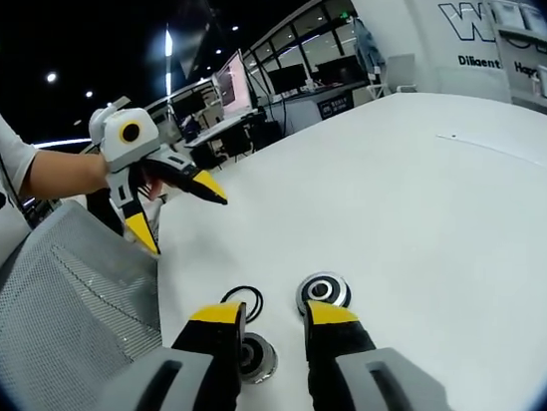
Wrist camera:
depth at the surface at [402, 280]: 14.9 centimeters
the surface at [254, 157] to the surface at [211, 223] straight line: 32.2 centimeters
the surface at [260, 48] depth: 387.0 centimeters
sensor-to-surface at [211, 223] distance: 35.4 centimeters
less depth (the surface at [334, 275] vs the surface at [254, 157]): the surface at [334, 275]
